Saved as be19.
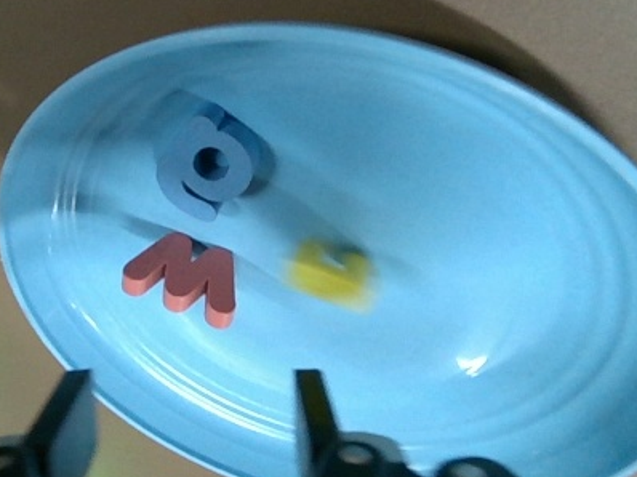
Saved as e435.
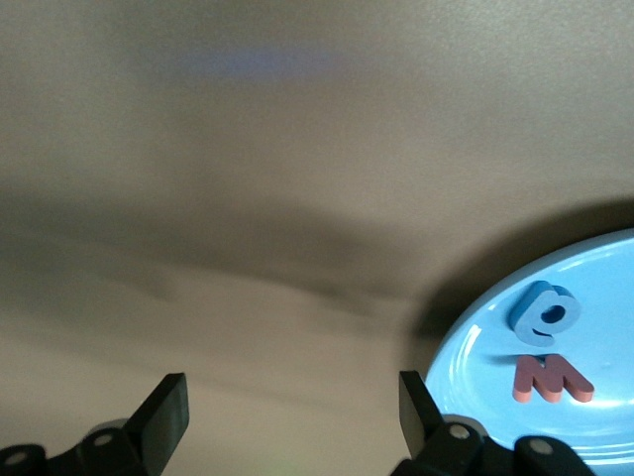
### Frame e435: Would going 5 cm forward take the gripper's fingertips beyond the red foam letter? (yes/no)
Yes

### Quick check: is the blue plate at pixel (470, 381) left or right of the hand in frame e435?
right

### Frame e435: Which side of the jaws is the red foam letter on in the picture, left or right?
right

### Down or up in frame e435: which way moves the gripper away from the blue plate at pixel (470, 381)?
up

